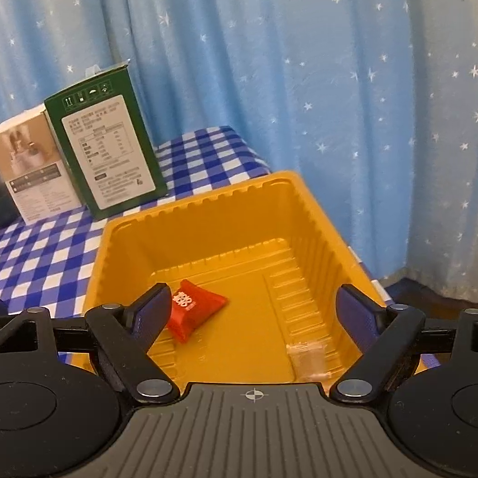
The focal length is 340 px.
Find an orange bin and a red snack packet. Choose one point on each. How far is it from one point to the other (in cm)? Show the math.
Orange bin: pixel (258, 243), depth ≈ 36.6 cm
Red snack packet: pixel (192, 305), depth ≈ 27.9 cm
Offset across the image ≈ 7.2 cm
Depth offset = 36.6 - 27.9 = 8.7 cm
Distance = √(offset across the image² + depth offset²) = √(7.2² + 8.7²) = 11.3 cm
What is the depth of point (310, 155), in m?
0.82
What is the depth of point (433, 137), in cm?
77.6
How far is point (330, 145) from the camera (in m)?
0.81
